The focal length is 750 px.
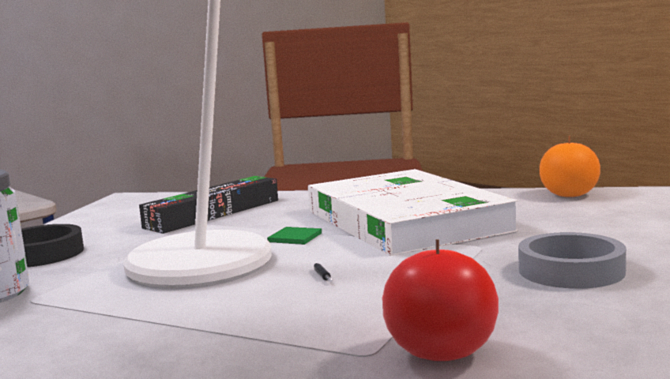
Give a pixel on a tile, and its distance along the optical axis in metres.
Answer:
[295, 235], 0.853 metres

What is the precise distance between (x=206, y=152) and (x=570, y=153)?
464 mm

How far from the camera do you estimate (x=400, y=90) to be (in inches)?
84.79

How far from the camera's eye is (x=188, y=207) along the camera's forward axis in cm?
94.9

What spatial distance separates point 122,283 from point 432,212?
12.81 inches

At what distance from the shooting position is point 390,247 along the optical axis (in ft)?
2.54

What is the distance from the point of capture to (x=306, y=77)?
216.1cm

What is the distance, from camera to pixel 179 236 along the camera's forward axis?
83.5 cm

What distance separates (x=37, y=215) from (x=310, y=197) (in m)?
1.14

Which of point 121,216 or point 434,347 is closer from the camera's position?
point 434,347

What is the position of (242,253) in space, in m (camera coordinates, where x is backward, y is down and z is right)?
(-0.754, 0.065, -0.092)

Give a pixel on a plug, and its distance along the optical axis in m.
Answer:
(322,272), 0.713 m

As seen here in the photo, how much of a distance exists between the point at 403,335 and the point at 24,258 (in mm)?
419

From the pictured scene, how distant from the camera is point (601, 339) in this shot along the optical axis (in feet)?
1.80

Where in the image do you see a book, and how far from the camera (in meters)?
(412, 210), 0.812 meters

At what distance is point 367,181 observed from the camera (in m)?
0.98

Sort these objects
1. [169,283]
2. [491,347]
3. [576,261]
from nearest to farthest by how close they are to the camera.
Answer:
1. [491,347]
2. [576,261]
3. [169,283]

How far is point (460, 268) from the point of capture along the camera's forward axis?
510mm

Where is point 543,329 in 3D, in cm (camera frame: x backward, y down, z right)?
(-57.3, 10.7, 16.0)

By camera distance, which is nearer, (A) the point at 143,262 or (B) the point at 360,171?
(A) the point at 143,262
